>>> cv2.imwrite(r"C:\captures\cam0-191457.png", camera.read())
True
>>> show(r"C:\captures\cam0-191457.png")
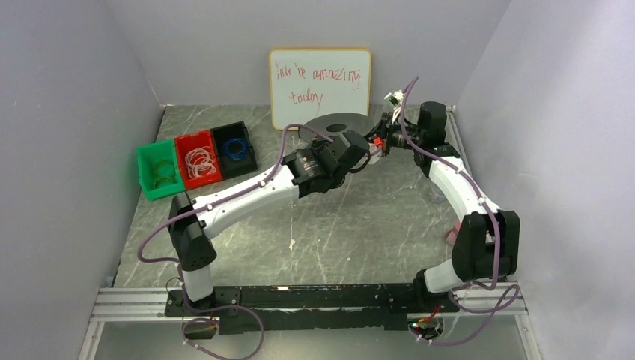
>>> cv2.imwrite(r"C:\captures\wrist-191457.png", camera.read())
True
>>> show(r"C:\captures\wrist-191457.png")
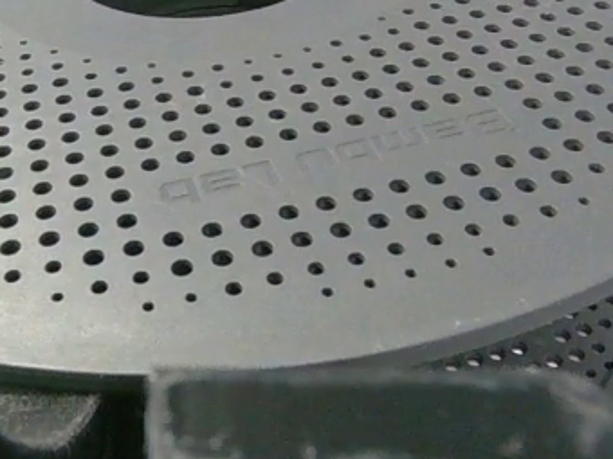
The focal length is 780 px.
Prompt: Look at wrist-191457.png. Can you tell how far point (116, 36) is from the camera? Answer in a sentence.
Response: The distance from the camera to point (116, 36) is 117 millimetres.

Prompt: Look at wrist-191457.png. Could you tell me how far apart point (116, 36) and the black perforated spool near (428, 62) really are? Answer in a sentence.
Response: The actual distance between point (116, 36) and the black perforated spool near (428, 62) is close to 47 millimetres.

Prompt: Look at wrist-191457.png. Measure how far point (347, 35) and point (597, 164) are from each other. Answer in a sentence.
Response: The distance from point (347, 35) to point (597, 164) is 40 millimetres.

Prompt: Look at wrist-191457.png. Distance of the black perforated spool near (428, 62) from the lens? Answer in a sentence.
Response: From the lens, the black perforated spool near (428, 62) is about 111 millimetres away.

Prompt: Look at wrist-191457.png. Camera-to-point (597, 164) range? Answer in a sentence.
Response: Measured from the camera, point (597, 164) is 97 millimetres away.

